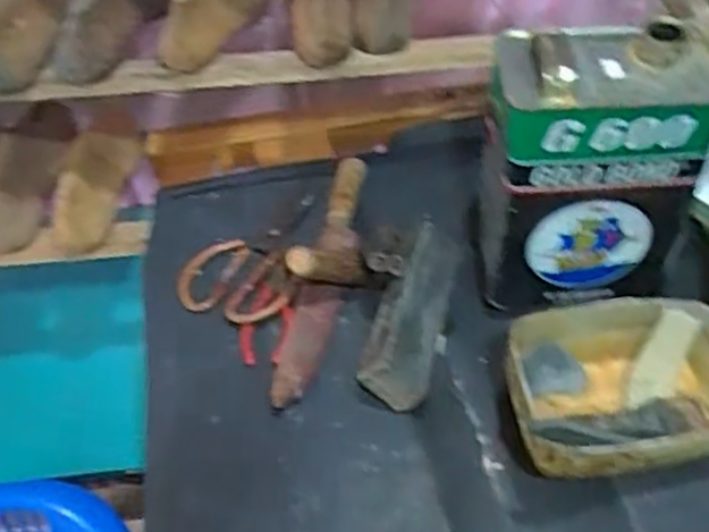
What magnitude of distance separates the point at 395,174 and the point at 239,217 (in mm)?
177

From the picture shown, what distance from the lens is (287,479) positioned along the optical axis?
24.81 inches

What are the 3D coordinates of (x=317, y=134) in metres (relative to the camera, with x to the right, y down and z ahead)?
(-0.042, -0.152, 0.890)

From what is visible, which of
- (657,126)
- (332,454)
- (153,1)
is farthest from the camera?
(153,1)

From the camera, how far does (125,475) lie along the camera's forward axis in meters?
0.942

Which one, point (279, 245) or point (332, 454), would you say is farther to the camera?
point (279, 245)

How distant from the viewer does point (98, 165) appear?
2.886ft

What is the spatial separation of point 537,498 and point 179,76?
0.472m

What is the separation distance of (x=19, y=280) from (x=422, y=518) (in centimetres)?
72.7

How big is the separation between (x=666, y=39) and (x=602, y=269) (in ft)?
0.673

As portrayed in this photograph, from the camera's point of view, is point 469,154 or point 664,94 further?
point 469,154

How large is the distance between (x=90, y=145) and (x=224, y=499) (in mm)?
451

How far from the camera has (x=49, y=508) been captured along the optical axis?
35.16 inches

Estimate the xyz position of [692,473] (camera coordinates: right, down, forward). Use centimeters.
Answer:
(26.4, 16.0, 61.6)

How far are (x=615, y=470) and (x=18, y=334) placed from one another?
789 mm

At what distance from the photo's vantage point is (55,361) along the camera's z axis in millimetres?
1026

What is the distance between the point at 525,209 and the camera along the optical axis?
25.35 inches

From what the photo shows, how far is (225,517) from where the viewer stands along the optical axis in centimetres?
60.8

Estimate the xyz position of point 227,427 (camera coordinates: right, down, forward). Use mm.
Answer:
(-104, 131, 663)

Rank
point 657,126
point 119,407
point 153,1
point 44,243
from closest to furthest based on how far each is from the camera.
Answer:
point 657,126 → point 153,1 → point 44,243 → point 119,407

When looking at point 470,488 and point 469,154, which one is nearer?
point 470,488

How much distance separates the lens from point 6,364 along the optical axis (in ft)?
3.369

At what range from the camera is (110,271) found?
107.6 centimetres
